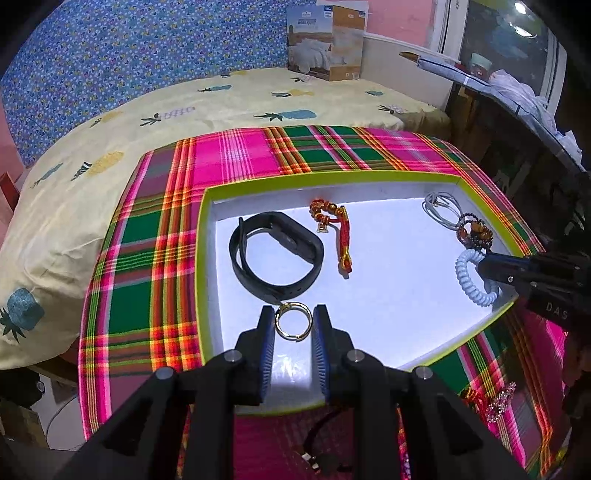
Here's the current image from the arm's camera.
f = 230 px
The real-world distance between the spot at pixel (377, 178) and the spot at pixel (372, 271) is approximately 3.6 in.
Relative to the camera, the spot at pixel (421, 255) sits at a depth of 6.6 in.
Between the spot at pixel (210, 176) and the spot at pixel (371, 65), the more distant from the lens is the spot at pixel (371, 65).
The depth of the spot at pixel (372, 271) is 6.1 in.
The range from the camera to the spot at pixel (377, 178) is 7.4 in.
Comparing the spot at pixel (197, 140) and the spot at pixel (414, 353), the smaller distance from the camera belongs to the spot at pixel (414, 353).
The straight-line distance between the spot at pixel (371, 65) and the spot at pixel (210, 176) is 57.9 in.
